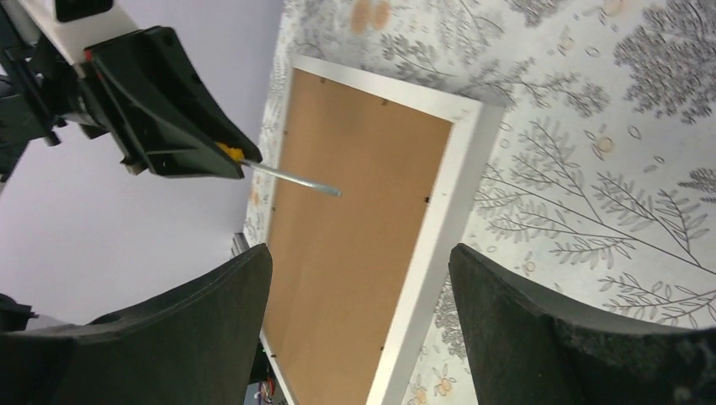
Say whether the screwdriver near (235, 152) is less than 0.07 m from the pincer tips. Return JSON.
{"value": false}
